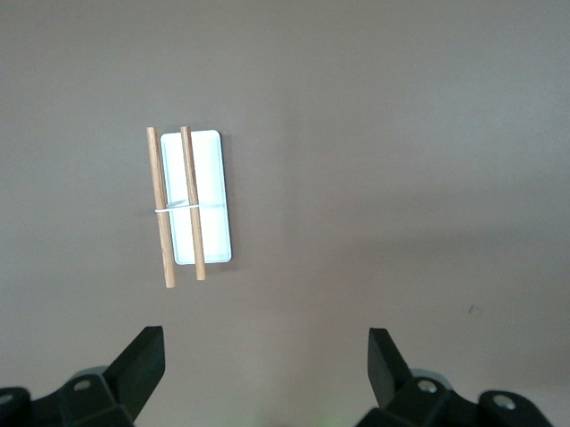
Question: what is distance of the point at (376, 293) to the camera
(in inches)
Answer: The depth is 25.7 inches.

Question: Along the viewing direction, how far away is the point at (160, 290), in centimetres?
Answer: That's 66.5 centimetres.

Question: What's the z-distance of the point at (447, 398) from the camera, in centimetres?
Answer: Its depth is about 9.9 centimetres.

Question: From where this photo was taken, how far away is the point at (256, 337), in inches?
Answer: I'd estimate 26.4 inches.

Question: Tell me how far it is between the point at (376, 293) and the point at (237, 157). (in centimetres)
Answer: approx 36.1 centimetres

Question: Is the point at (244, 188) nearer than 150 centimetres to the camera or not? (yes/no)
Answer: yes

